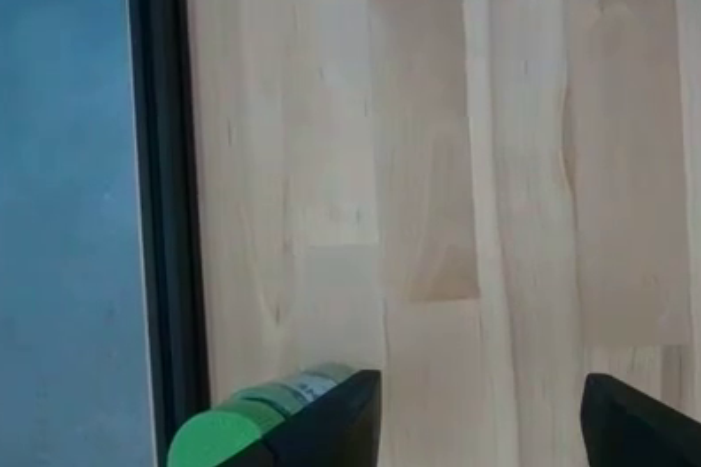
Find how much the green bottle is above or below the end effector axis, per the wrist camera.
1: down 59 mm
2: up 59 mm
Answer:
1
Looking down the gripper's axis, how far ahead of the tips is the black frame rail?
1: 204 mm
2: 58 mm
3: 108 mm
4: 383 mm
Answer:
1
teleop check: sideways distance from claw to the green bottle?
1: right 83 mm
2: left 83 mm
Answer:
2
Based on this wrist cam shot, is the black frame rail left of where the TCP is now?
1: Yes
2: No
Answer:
1
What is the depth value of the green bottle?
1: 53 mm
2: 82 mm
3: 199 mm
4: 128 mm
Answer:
3
